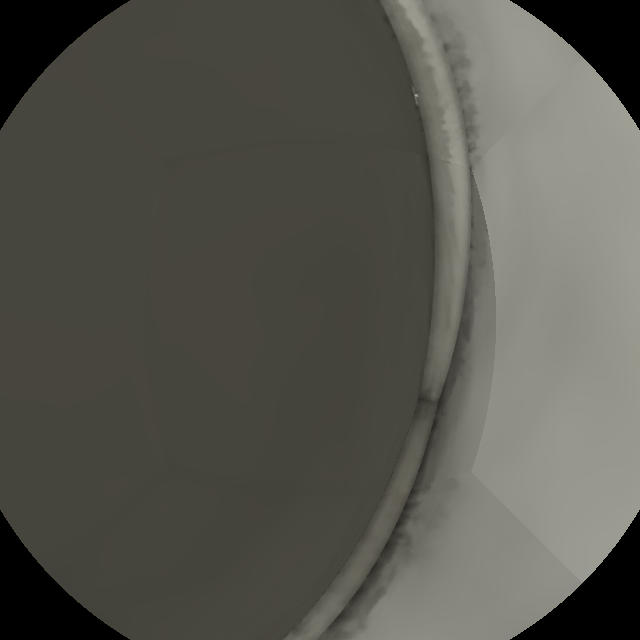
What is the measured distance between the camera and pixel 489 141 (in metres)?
0.228

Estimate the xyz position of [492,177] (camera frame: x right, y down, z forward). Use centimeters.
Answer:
(32.3, -26.6, 27.0)

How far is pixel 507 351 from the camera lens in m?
0.212

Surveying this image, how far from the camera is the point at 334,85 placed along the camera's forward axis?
77mm

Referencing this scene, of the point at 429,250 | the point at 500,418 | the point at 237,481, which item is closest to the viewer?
the point at 237,481

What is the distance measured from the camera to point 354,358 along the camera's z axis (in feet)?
0.477

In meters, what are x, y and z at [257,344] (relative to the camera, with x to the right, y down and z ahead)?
(-0.020, 0.008, 0.069)

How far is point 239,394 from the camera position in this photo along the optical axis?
65mm

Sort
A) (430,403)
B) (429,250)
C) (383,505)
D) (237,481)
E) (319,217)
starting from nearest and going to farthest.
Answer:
(237,481) → (319,217) → (429,250) → (383,505) → (430,403)

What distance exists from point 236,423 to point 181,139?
0.083 m

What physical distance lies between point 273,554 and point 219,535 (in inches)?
3.23

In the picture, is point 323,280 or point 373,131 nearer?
point 323,280

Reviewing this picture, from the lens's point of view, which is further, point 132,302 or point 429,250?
point 429,250

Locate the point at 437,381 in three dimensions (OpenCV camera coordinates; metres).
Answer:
(0.762, 0.399, 1.280)

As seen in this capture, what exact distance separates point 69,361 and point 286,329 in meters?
0.068

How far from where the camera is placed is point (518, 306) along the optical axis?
191 millimetres

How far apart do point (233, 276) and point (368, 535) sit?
148.2 centimetres

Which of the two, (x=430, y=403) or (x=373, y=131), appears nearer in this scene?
(x=373, y=131)

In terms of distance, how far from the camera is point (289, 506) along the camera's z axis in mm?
101

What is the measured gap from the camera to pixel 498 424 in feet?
0.588

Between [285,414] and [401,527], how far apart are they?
39.34 inches

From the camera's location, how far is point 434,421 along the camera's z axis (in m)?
1.196

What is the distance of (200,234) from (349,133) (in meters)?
0.113
